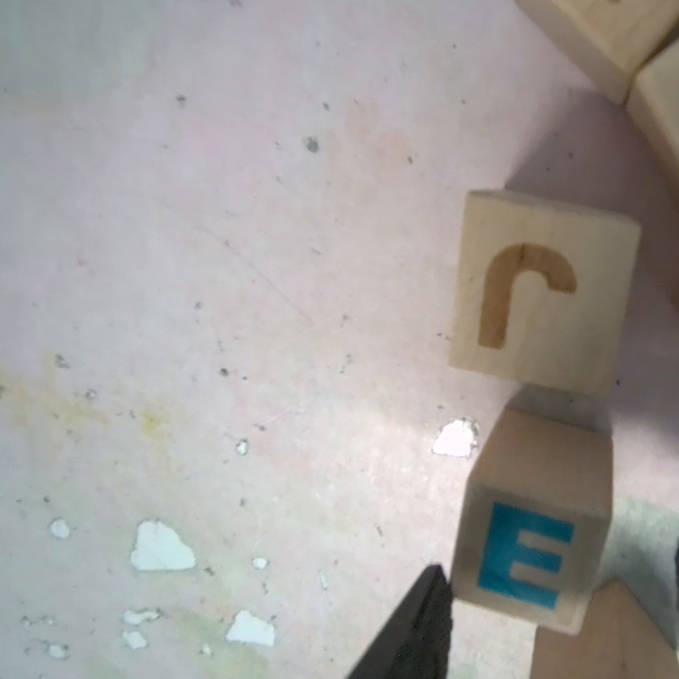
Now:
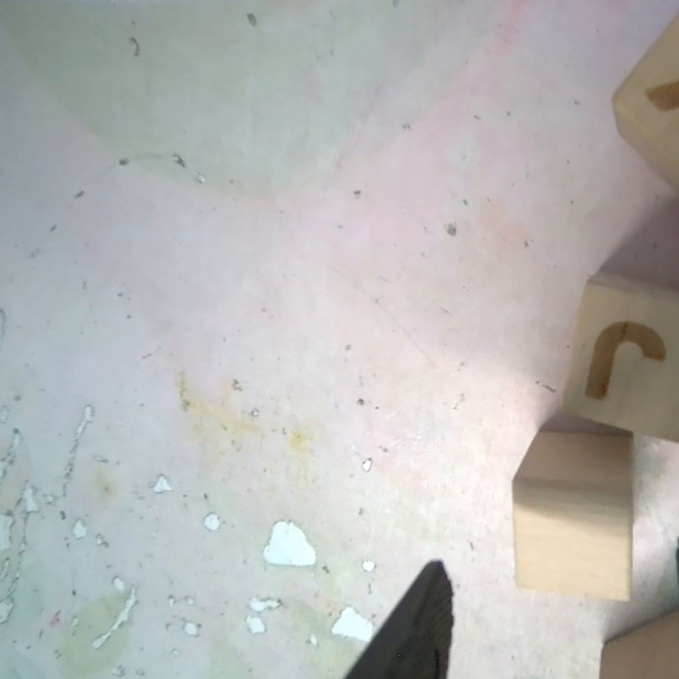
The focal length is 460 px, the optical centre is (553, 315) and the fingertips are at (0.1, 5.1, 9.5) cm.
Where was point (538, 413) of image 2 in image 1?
[443, 372]
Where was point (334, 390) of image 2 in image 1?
[188, 360]
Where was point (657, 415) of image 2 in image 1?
[572, 362]
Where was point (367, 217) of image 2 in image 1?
[198, 132]
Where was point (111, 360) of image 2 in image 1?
out of view
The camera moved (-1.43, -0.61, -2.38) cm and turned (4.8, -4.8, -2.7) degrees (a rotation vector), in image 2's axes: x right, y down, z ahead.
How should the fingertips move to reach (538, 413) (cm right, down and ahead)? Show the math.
In image 1: (443, 372)
Lens distortion: small
Without the rotation = (443, 372) rotated by (-4.8, 4.8, 2.7) degrees = (478, 406)
Disparity in x = 478 - 538 = -60 px
Pixels from centre = 478 - 553 = -75 px
Depth = (focal length * move right - pixels from centre * move ahead) / disparity = (460 * (-1.43) - (-75) * (-2.38)) / (-60) = (-657.8 - 178.5) / (-60) = -836.3 / (-60) = 13.9 cm
Right of the camera: about -0.5 cm
Down from the camera: about 2.8 cm
Offset = (right, down, depth) - fingertips = (-0.5, 2.8, 13.9) - (0.1, 5.1, 9.5) = (-0.6, -2.3, 4.4) cm
Between the fingers? no
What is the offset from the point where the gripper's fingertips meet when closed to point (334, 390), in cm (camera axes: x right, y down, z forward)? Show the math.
In image 1: (188, 360)
Lens distortion: small
Without the rotation = (188, 360) rotated by (-4.8, 4.8, 2.7) degrees = (241, 380)
Disparity in x = 241 - 334 = -93 px
Pixels from centre = 241 - 553 = -312 px
Depth = (focal length * move right - pixels from centre * move ahead) / disparity = (460 * (-1.43) - (-312) * (-2.38)) / (-93) = (-657.8 - 742.56) / (-93) = -1400.36 / (-93) = 15.1 cm
Right of the camera: about -7.2 cm
Down from the camera: about 2.3 cm
Offset = (right, down, depth) - fingertips = (-7.2, 2.3, 15.1) - (0.1, 5.1, 9.5) = (-7.3, -2.8, 5.6) cm
Between the fingers? no
